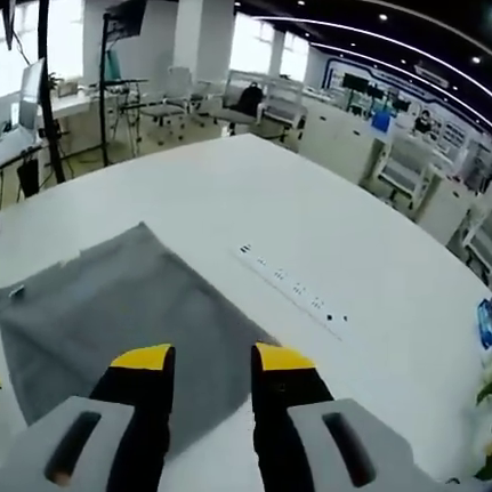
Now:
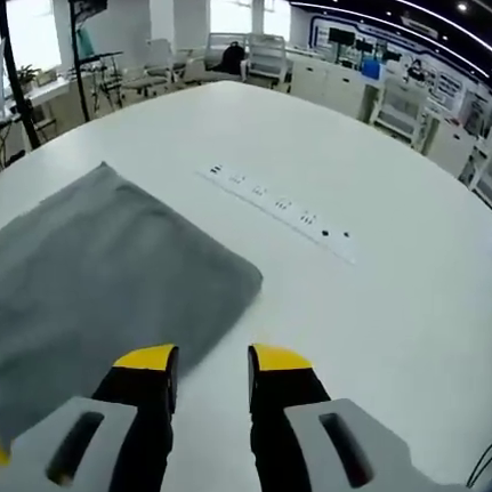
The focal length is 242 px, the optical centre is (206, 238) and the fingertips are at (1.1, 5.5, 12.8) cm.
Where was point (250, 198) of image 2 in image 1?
[273, 281]
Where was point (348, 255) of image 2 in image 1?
[347, 339]
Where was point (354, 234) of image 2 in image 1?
[352, 319]
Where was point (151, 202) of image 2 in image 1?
[190, 276]
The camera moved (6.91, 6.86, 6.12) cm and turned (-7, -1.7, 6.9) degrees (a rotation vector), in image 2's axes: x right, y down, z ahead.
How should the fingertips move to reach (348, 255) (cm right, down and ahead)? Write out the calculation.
Same point in image 1: (347, 339)
Lens distortion: too large to triangulate
Depth ≈ 27.1 cm
Right of the camera ≈ 18.3 cm
Down from the camera ≈ 2.1 cm
From the fingertips = (right, down, depth) - fingertips = (18.3, 2.1, 27.1) - (1.1, 5.5, 12.8) = (17.2, -3.4, 14.3) cm
Would the fingertips close on that exact spot? no
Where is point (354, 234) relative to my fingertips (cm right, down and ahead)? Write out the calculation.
Same point in image 1: (352, 319)
Lens distortion: too large to triangulate
Depth ≈ 29.3 cm
Right of the camera ≈ 20.8 cm
Down from the camera ≈ -0.6 cm
From the fingertips = (right, down, depth) - fingertips = (20.8, -0.6, 29.3) - (1.1, 5.5, 12.8) = (19.7, -6.1, 16.5) cm
Would the fingertips close on that exact spot? no
